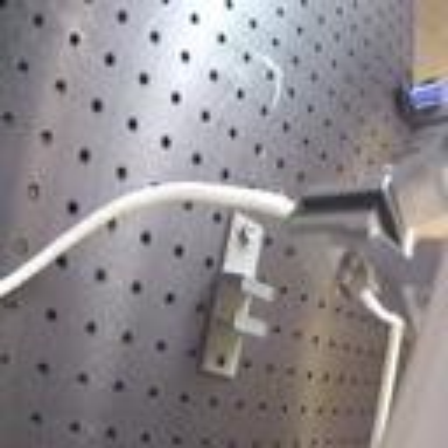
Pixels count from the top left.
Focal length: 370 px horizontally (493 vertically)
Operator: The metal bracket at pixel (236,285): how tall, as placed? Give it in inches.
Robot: 1.2 inches
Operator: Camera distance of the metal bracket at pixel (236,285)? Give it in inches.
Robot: 9.8 inches
